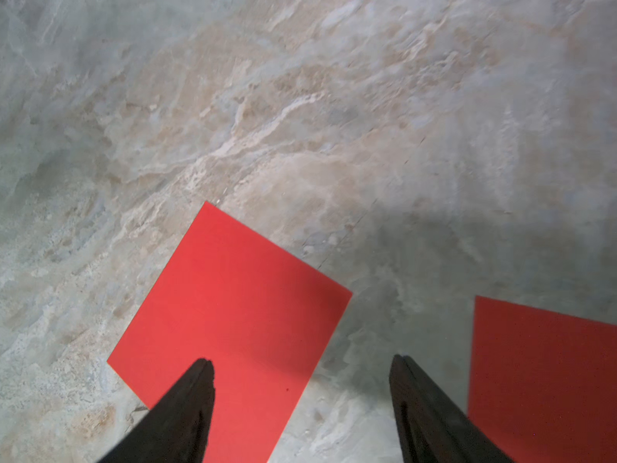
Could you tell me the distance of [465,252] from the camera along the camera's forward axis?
150 millimetres

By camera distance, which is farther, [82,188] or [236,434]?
[82,188]

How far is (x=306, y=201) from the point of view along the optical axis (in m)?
0.174

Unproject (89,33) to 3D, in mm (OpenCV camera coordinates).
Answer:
(-241, -203, 272)

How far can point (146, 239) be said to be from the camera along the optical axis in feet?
0.620

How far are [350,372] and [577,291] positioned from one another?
0.400 feet

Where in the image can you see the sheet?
[233, 312]

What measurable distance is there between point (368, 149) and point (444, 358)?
12.2 cm

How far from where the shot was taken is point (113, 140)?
0.222 meters

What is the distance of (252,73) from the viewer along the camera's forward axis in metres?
0.211

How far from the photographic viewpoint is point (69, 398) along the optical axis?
0.555ft

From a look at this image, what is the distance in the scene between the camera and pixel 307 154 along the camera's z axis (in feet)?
0.599

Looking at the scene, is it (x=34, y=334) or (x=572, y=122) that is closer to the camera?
(x=572, y=122)

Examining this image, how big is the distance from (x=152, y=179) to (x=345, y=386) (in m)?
0.195

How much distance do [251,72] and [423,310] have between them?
207 mm

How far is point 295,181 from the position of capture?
0.587 ft

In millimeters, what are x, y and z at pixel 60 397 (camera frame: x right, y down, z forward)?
(-169, 105, 170)

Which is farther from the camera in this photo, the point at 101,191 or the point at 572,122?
the point at 101,191
